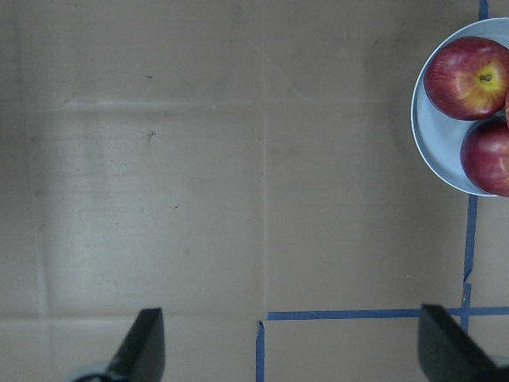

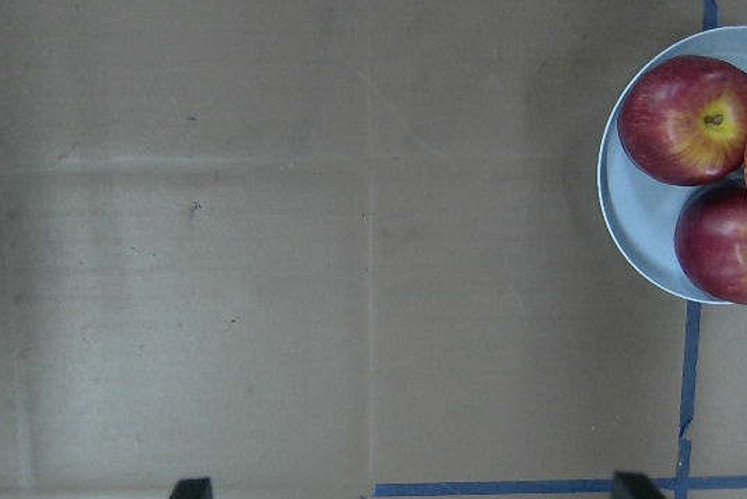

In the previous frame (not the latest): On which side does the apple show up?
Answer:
right
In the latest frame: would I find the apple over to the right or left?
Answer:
right
